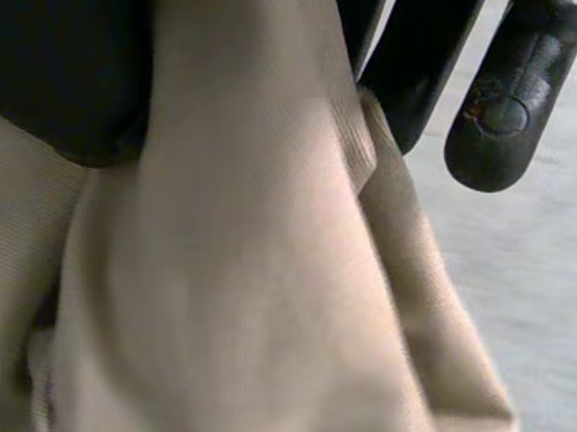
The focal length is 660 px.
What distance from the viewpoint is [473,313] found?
440 millimetres

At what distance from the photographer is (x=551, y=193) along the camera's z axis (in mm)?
455

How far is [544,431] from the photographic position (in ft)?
1.400

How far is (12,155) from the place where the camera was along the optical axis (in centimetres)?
10.6

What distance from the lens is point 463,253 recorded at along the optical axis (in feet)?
1.464
